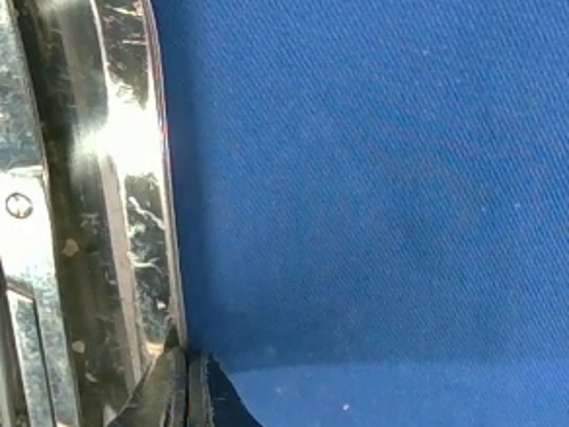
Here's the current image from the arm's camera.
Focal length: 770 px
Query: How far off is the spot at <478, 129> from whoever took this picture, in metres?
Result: Roughly 0.13 m from the viewpoint.
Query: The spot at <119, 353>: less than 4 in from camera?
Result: nope
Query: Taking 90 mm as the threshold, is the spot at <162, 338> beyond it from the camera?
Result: yep
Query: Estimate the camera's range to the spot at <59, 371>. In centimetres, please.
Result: About 15 cm.
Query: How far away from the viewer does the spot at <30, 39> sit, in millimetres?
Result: Approximately 126 mm.
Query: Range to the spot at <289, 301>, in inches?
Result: 6 in, roughly.
